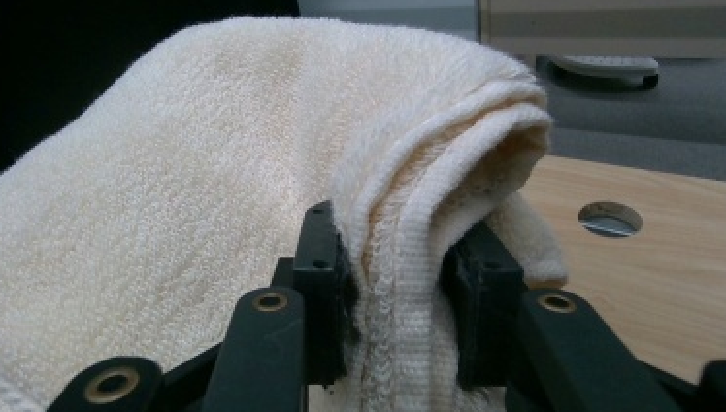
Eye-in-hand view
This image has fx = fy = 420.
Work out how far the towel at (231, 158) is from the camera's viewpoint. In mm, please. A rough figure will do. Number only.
106
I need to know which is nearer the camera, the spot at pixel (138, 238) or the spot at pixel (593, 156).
spot at pixel (138, 238)
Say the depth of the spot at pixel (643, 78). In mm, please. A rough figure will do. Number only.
1640
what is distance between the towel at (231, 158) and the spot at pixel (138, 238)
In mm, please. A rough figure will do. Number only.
29
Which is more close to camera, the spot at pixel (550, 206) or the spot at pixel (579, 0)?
spot at pixel (550, 206)
